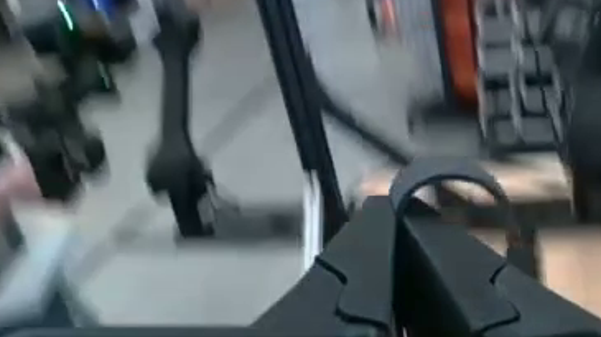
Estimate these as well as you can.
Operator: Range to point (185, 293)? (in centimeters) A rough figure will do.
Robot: 219 centimeters or so.
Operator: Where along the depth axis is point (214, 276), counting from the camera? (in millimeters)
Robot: 2232 millimeters from the camera.
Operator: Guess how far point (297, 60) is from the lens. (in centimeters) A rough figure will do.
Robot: Looks like 67 centimeters.
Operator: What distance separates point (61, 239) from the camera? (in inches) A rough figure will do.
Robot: Point (61, 239) sits about 45 inches away.
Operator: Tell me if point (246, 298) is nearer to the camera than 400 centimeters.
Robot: yep
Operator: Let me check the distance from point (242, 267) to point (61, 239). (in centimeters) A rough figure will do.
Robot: I get 115 centimeters.
